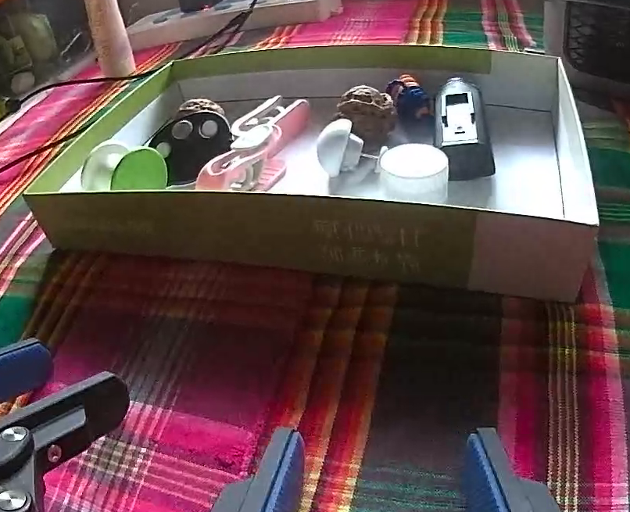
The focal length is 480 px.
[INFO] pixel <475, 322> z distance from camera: 14.7 cm
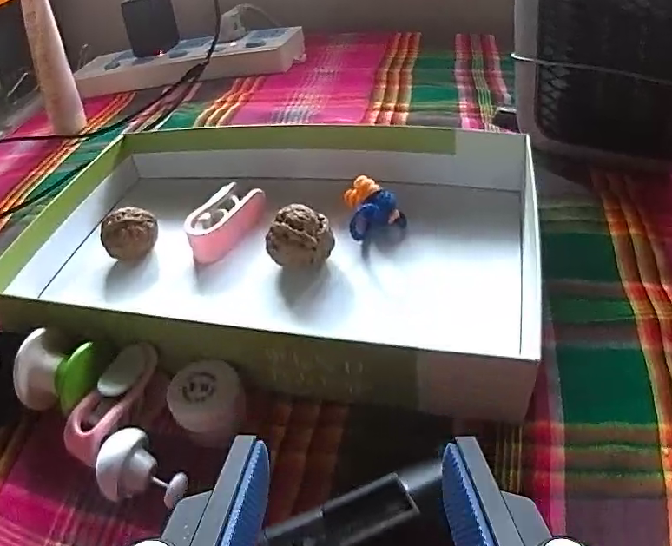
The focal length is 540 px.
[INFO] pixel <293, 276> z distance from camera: 24.0 cm
